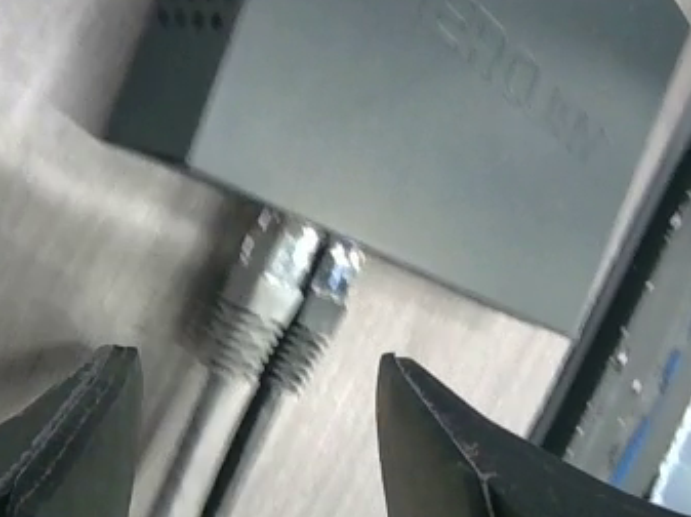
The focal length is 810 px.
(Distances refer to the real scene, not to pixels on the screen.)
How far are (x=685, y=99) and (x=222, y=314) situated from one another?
0.244 meters

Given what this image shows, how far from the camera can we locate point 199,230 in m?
0.162

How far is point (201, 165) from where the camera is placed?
126 millimetres

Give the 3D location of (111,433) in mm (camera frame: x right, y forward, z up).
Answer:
(-36, 119, -27)

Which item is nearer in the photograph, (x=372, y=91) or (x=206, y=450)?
(x=372, y=91)

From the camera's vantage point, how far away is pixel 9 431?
0.321 ft

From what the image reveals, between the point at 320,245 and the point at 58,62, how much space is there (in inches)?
2.51

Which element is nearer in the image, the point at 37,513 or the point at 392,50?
the point at 37,513

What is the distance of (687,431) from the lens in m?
0.432

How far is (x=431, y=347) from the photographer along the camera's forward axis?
9.35 inches

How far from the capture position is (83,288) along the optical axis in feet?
0.475

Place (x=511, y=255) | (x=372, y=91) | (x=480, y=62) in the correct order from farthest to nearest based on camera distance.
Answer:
(x=511, y=255)
(x=480, y=62)
(x=372, y=91)

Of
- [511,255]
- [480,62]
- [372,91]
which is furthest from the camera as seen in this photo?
[511,255]

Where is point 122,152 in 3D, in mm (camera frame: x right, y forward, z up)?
(-41, 144, 19)

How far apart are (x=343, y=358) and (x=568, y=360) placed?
14.5 cm

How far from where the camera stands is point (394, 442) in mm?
130

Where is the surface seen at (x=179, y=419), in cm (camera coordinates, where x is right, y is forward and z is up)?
(-3.6, 17.1, -3.5)

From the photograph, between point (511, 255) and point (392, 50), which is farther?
point (511, 255)

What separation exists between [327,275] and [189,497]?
0.191 feet

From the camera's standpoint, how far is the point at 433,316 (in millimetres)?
234

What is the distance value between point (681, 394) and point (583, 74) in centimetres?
25.1

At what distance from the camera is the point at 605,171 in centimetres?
23.2

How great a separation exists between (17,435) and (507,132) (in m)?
0.132
